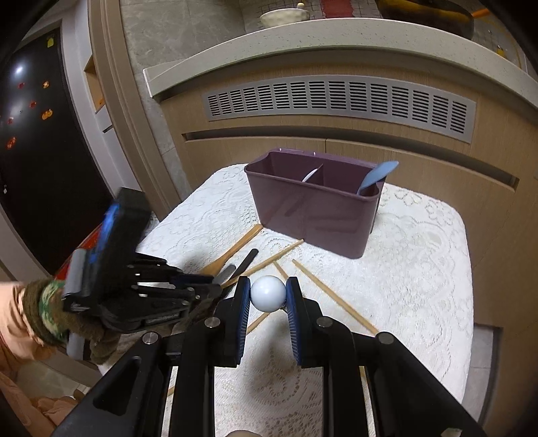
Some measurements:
Input: If I want to set a napkin beside the small fork at (x=246, y=262) on the side facing the blue spoon at (x=378, y=174), which side of the small fork at (x=246, y=262) is that in the image, right or left?
Output: right
Input: If the photo is trimmed a little at a time from the bottom, which of the blue spoon at (x=378, y=174) or the grey vent at (x=336, y=101) gets cut off first?
Output: the blue spoon
Input: If a reach ended at the small fork at (x=246, y=262) instead of the blue spoon at (x=378, y=174), which way must the arm go to fix it, right or left?
Output: right
